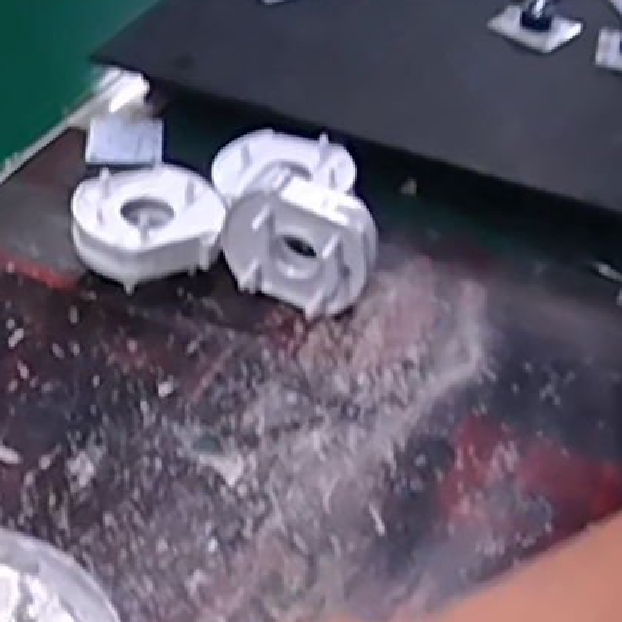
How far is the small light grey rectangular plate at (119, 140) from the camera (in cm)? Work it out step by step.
Edges: (85, 140), (163, 140)
True size ≈ 4.5 cm
Size in the image = 163 - 85 = 78 px
Focal length ≈ 970 px
Distance from the camera = focal length × true size / size in the image = 970 × 4.5 / 78 = 56.0 cm
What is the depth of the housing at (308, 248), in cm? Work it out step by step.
Edges: (220, 248), (377, 248)
True size ≈ 7.3 cm
Size in the image = 377 - 220 = 157 px
Distance from the camera = focal length × true size / size in the image = 970 × 7.3 / 157 = 45.1 cm
